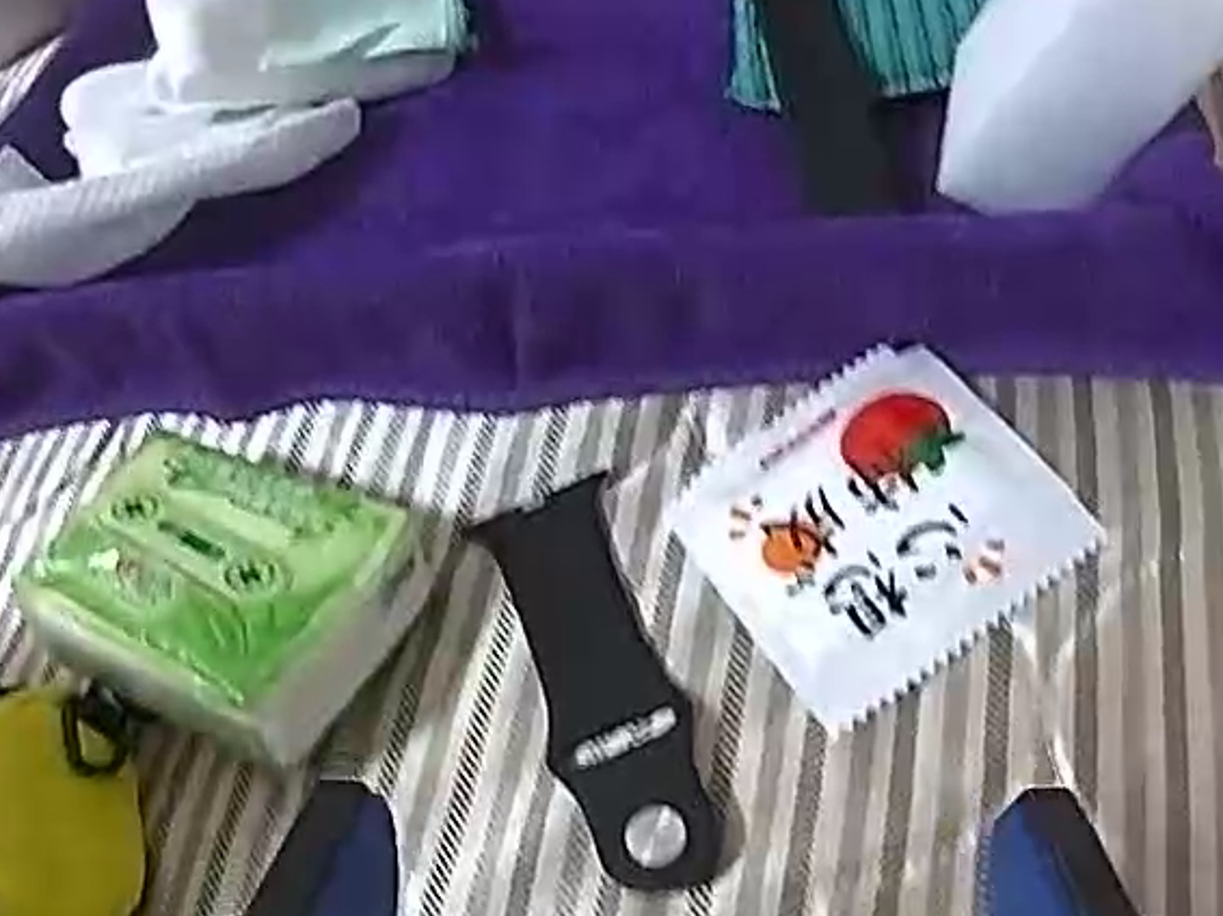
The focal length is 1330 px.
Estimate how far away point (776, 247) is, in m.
0.258
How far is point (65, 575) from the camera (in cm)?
24.5
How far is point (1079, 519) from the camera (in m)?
0.243
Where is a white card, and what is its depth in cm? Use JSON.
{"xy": [886, 519], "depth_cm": 25.0}
